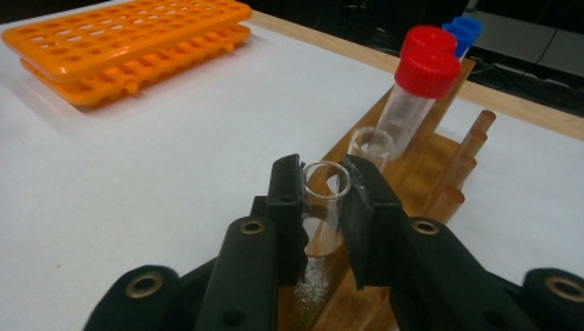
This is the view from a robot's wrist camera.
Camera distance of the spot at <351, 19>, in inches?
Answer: 66.7 inches.
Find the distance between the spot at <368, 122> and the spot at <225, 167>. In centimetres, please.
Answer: 13.3 centimetres.
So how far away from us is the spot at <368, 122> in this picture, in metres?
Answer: 0.157 metres.
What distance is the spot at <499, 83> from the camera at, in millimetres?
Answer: 1646 millimetres.
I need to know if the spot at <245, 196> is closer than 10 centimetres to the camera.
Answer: No.
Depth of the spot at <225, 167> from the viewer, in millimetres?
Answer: 246 millimetres.
